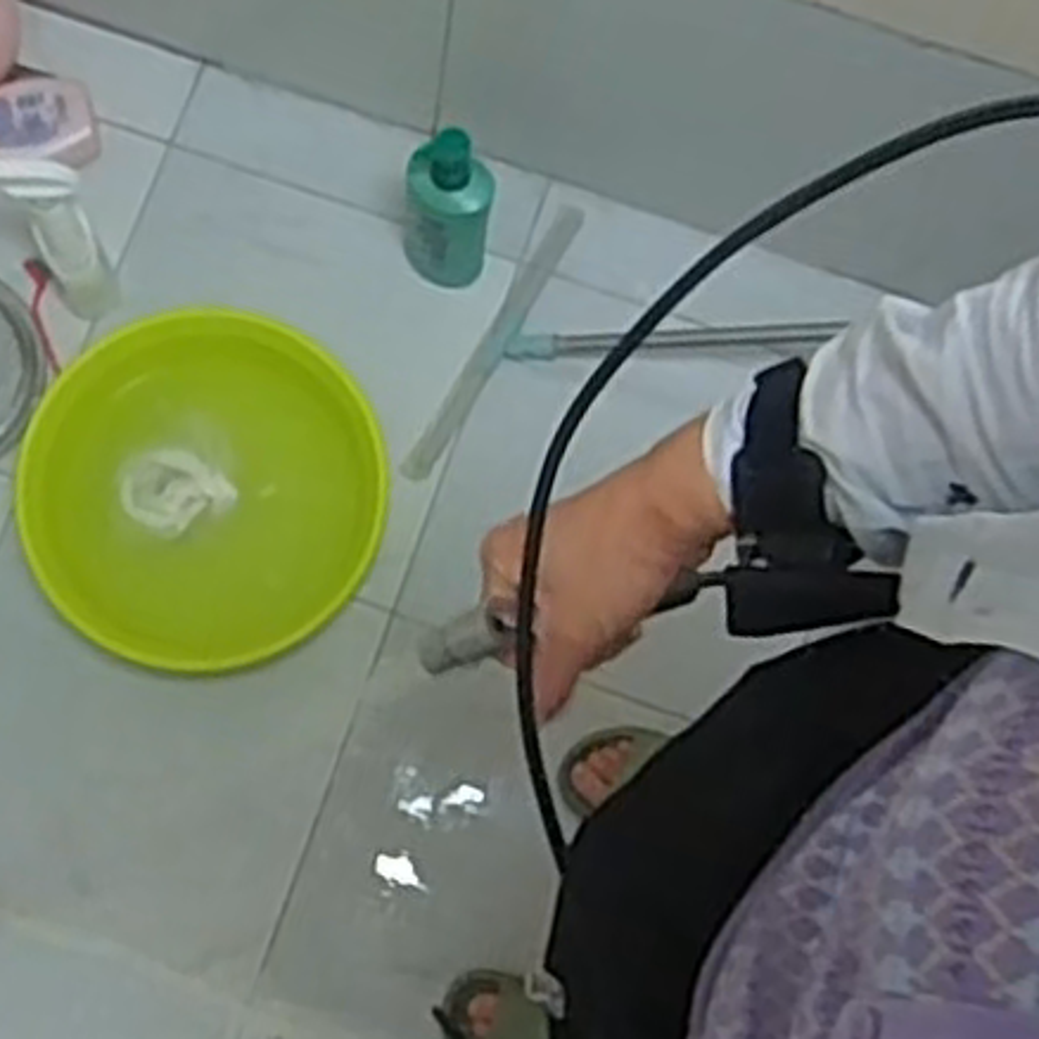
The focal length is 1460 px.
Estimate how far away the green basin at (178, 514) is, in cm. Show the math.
Edges: (14, 486), (391, 486)
Physical size ~ 38.8 cm
Apparent size = 391 - 14 = 377 px
Distance = focal length * physical size / apparent size = 1460 * 38.8 / 377 = 150.3 cm
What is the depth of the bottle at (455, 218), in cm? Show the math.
Edges: (451, 127), (448, 288)
Physical size ~ 16.9 cm
Apparent size = sqrt((451 - 448)**2 + (288 - 127)**2) = 161 px
Distance = focal length * physical size / apparent size = 1460 * 16.9 / 161 = 153.3 cm
